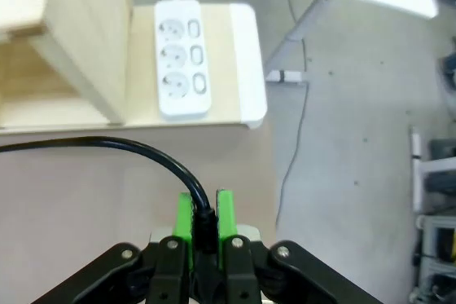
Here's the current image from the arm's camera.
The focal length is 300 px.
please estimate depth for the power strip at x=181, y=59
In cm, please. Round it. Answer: About 40 centimeters
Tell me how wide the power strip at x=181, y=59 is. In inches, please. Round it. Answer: About 3 inches
